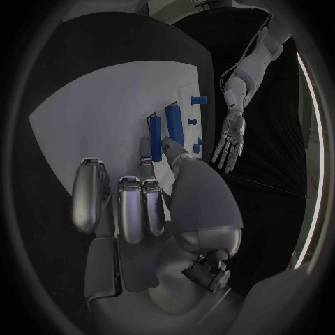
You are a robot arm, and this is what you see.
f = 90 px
From where the picture was taken, the block at [172, 121] is about 5.6 inches away.
Pixel [106, 101] has a depth from the camera of 3.3 inches.
Between the block at [172, 121] and pixel [158, 113], the distance is 1.0 inches.
The distance between the camera and pixel [158, 113] comes out to 5.3 inches.
